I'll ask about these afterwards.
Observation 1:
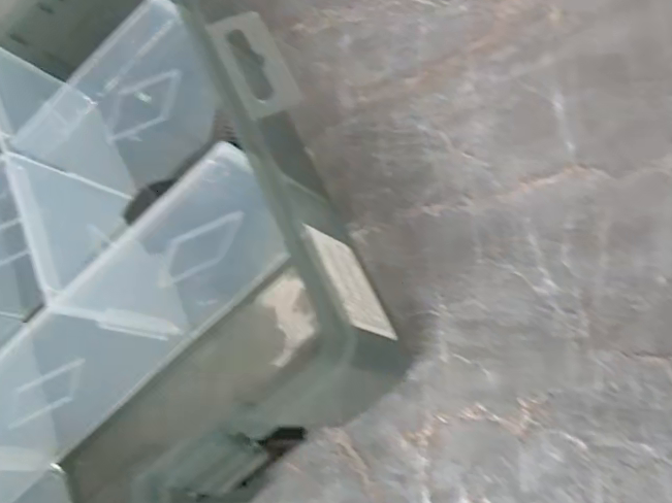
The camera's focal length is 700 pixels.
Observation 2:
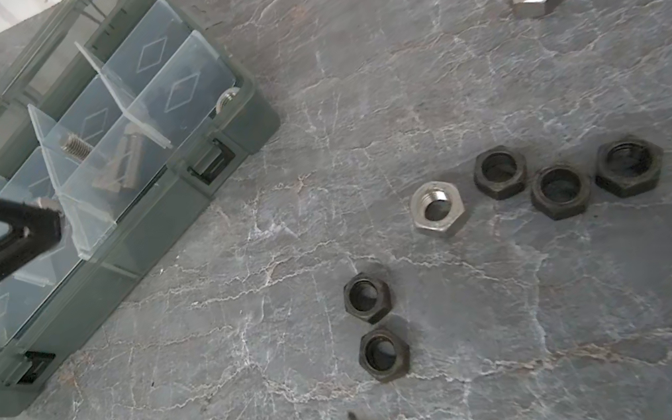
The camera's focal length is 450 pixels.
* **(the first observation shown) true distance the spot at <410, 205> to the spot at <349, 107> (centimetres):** 4.7
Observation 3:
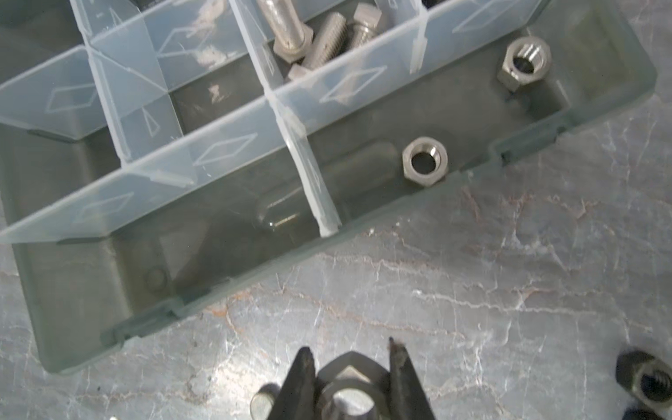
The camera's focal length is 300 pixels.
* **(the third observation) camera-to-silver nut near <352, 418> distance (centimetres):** 8.8
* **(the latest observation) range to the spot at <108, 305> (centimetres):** 18.8
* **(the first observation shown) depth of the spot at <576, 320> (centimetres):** 19.2
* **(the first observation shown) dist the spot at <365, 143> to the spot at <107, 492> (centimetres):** 15.2
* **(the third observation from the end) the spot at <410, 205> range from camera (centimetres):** 23.5
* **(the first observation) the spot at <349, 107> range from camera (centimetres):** 26.1
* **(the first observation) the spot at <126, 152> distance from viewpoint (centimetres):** 28.1
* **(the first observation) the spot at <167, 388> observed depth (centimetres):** 27.4
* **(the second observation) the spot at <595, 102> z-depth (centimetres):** 23.6
